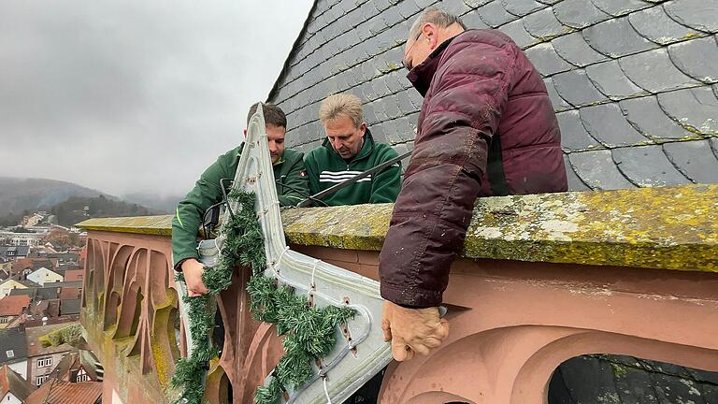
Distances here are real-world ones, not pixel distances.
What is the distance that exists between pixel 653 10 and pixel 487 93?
1.63 m

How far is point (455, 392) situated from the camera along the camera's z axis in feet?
3.89

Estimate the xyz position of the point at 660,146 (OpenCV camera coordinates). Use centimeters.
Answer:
(125, -23, 174)

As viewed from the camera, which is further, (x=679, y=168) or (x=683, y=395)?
(x=679, y=168)

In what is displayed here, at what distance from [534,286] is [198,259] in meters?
1.72

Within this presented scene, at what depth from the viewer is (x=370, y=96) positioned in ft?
12.3

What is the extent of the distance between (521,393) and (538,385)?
45mm

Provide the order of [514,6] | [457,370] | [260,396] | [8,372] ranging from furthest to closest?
[8,372]
[514,6]
[260,396]
[457,370]

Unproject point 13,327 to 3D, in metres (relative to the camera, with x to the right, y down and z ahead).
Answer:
(-35.12, 12.78, 42.91)

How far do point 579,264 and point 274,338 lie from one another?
1397mm

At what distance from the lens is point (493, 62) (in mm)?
1079

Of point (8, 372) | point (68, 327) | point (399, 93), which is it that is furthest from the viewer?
point (8, 372)

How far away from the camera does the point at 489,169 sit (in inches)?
47.1

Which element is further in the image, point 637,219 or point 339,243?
point 339,243

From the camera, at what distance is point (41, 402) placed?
25844mm

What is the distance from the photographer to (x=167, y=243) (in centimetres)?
298

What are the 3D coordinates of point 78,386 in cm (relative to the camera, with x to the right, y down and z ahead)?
(-1670, 1101, 2517)

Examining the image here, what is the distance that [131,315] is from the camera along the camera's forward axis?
4.43m

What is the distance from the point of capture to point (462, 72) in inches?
42.0

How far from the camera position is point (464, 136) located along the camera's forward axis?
3.12 ft

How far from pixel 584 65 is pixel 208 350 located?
2492mm

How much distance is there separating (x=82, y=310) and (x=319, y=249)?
22.3ft

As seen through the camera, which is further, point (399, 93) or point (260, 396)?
point (399, 93)
